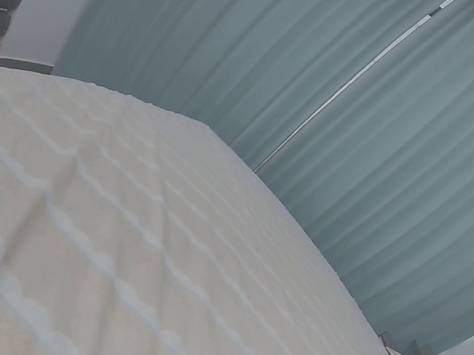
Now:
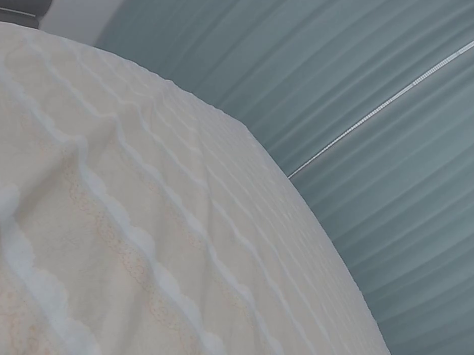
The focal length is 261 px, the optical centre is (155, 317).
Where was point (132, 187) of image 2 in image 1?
[94, 217]
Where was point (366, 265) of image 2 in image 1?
[341, 247]
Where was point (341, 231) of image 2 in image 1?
[314, 216]
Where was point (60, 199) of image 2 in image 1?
[35, 240]
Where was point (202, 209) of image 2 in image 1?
[159, 224]
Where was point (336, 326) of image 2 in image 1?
[304, 310]
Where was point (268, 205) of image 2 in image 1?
[229, 206]
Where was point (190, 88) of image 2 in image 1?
[153, 92]
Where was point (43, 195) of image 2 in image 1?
[22, 239]
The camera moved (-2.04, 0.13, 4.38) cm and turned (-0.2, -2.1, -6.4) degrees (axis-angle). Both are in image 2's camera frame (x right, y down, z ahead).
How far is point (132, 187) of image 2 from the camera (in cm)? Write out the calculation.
Match in image 1: (94, 217)
Lens distortion: too large to triangulate
Depth: about 19.2 cm
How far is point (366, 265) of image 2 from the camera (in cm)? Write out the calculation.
Match in image 1: (341, 247)
Lens distortion: too large to triangulate
Depth: about 122.1 cm
